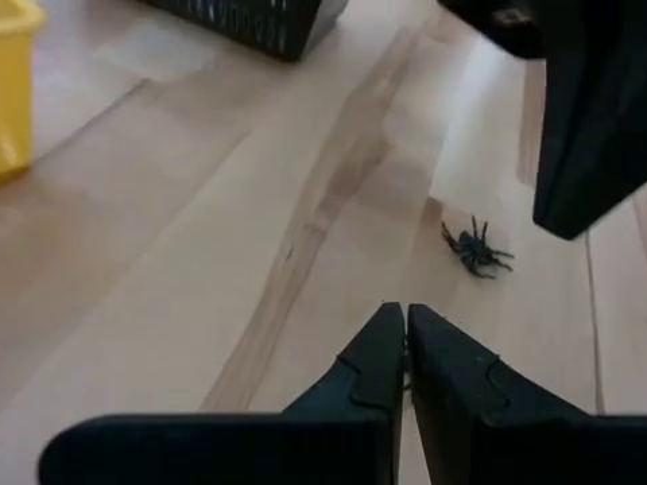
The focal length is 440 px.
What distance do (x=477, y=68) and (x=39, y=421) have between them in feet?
1.027

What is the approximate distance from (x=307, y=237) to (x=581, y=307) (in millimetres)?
123

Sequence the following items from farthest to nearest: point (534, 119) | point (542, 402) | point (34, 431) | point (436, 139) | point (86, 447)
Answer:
point (534, 119) > point (436, 139) > point (34, 431) > point (542, 402) > point (86, 447)

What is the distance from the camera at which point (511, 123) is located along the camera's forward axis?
26.7 cm

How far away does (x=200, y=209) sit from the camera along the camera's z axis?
0.172 meters

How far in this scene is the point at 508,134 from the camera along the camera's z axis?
10.17 inches

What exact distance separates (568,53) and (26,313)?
0.585 ft

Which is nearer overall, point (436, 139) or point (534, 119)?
point (436, 139)

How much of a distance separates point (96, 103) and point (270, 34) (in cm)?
9.4

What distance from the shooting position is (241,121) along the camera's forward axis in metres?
0.210

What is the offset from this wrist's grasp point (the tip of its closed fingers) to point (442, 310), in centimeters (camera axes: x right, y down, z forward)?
(2.5, 0.6, 5.7)

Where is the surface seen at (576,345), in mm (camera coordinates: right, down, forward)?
(102, 42, 166)

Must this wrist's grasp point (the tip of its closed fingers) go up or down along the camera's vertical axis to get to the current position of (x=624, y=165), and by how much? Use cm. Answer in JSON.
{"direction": "up", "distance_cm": 4.2}

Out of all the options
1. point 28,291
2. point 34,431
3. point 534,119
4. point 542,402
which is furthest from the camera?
point 534,119

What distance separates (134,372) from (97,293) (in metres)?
0.030

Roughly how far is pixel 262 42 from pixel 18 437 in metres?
0.207

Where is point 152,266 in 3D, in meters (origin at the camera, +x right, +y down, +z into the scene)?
(-0.057, 0.008, 0.153)

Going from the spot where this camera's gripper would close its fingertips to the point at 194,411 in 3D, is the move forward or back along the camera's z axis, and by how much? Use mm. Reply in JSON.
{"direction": "forward", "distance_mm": 18}

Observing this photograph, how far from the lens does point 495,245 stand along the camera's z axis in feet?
0.634

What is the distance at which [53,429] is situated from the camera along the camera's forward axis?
117 mm

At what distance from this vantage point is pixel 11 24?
0.123 m

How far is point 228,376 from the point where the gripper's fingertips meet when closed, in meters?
0.059

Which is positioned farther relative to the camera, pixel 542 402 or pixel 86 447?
pixel 542 402

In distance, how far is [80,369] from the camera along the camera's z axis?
5.01 inches

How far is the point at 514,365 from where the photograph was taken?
155 millimetres

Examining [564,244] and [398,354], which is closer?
[398,354]

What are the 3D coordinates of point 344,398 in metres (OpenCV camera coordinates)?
(0.003, 0.022, 0.061)
